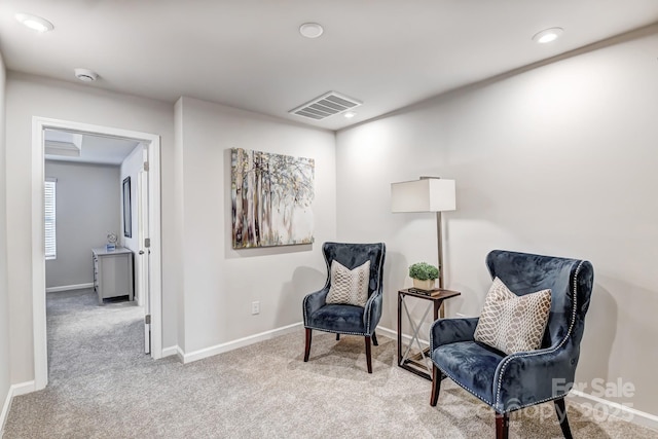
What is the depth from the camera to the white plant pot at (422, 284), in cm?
276.8
